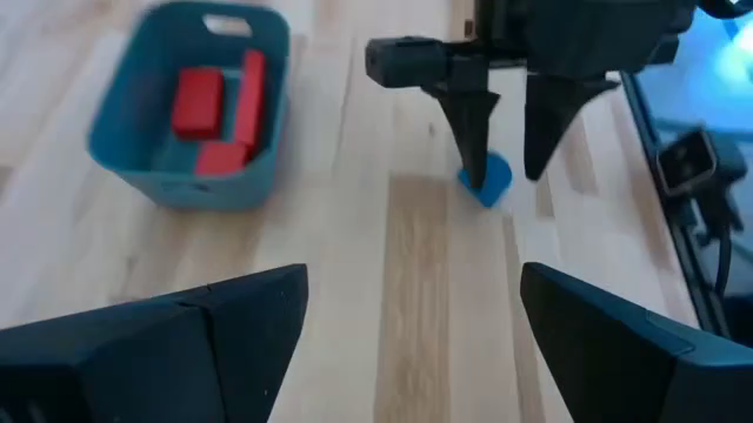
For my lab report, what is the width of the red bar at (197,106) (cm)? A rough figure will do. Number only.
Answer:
3
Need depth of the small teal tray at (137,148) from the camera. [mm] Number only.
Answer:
263
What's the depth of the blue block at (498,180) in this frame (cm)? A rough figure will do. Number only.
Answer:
28
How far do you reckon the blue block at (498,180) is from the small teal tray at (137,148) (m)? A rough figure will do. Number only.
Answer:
0.26
